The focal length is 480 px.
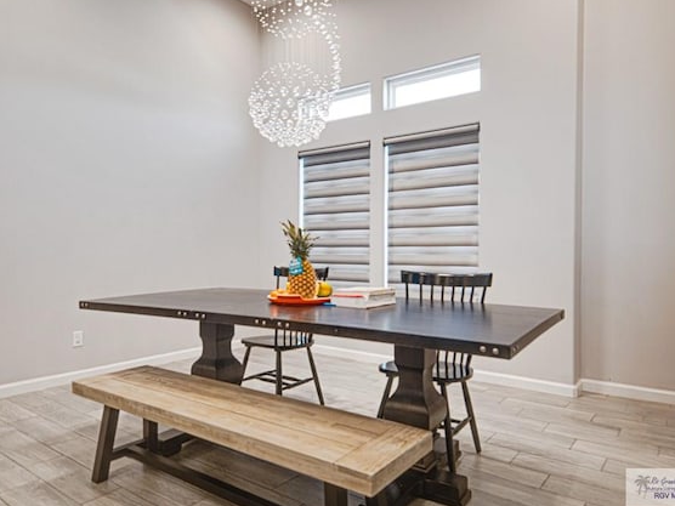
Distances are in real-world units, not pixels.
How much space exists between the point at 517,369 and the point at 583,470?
1.40 m

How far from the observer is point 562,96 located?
3423mm

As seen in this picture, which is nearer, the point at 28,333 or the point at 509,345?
the point at 509,345

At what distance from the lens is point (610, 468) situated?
230cm

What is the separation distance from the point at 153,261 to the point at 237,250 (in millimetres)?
961

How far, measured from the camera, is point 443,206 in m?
4.03

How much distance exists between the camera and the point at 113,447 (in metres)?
2.28

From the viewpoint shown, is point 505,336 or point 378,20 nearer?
point 505,336

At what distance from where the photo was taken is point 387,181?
14.2ft

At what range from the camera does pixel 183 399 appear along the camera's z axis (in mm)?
1949

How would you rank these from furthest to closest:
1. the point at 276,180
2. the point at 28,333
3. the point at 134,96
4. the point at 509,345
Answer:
the point at 276,180 → the point at 134,96 → the point at 28,333 → the point at 509,345

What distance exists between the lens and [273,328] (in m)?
1.97

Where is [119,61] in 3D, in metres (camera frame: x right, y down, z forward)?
(-1.84, -1.61, 3.97)

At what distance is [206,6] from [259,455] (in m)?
4.51

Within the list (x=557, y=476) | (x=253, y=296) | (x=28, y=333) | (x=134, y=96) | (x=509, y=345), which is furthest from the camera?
(x=134, y=96)

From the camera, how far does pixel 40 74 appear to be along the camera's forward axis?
348cm

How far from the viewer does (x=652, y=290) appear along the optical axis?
3.29 metres

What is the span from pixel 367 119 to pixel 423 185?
0.84 m

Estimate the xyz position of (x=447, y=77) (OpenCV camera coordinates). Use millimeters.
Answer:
(933, -1498, 4073)

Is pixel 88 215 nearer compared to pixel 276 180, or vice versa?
pixel 88 215

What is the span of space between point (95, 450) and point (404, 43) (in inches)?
150

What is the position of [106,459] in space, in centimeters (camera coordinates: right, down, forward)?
(-105, 93, 214)

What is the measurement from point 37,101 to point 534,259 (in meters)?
3.86
